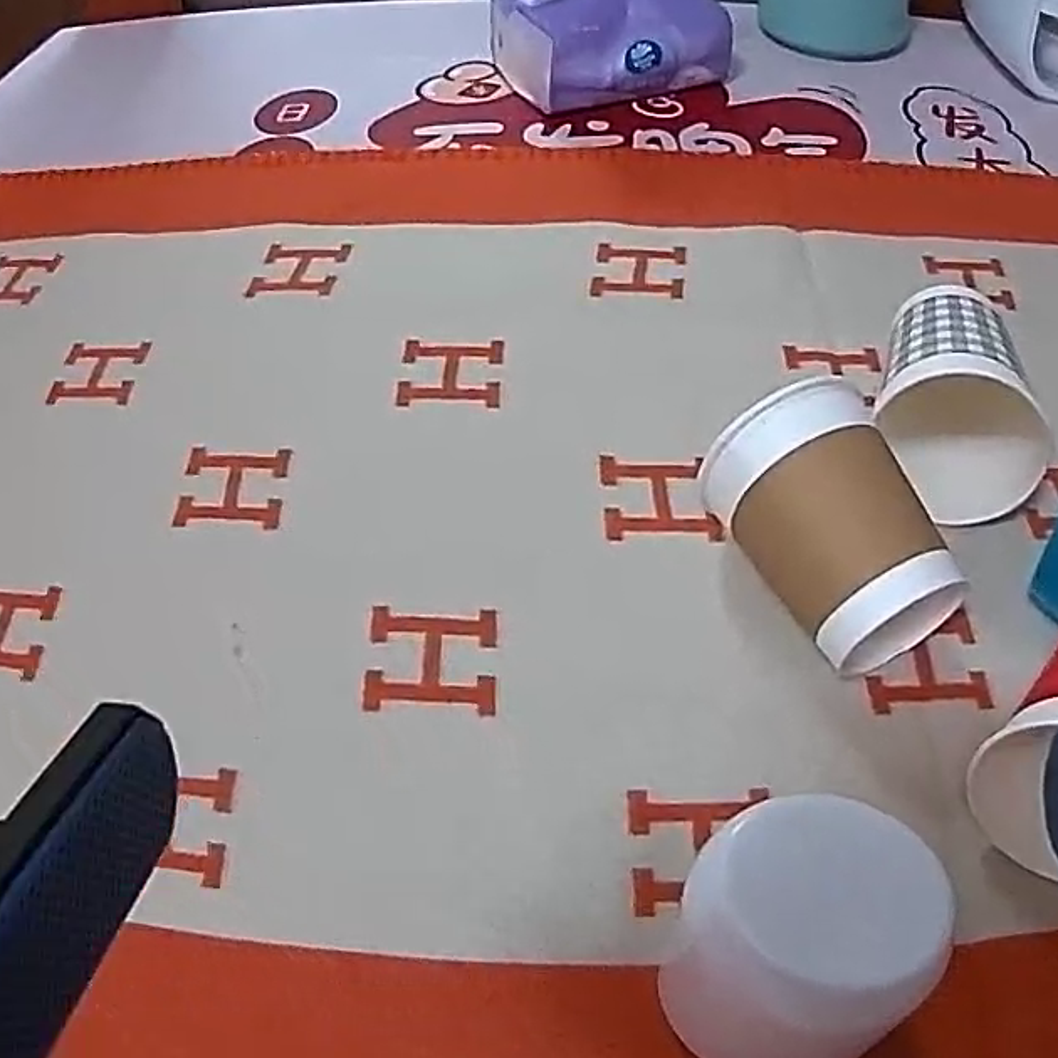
Q1. Approaching the purple tissue pack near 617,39 to sweep it apart from the white cup near 813,941: come at it from the right or left, in camera terms?
A1. right

Q2. Looking from the camera, should the label 'the purple tissue pack is on the left of the white cup near 813,941' be rejected?
A2. no

Q3. If the image is read out row by row starting from the top, is the purple tissue pack reached before the white cup near 813,941?
A3. yes

Q4. Suppose a cable pulls the purple tissue pack and the brown sleeved paper cup near 803,477 toward the lens at the same speed. Does the purple tissue pack arrive first?
A4. no

